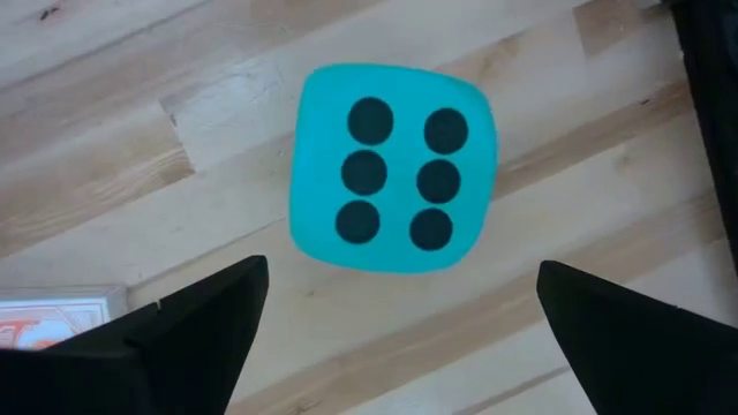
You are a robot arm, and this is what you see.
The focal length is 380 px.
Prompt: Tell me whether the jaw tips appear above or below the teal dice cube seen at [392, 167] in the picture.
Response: below

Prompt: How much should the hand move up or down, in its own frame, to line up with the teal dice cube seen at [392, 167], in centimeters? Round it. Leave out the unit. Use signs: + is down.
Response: -2

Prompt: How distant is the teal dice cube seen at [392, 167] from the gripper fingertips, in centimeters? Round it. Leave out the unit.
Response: 5

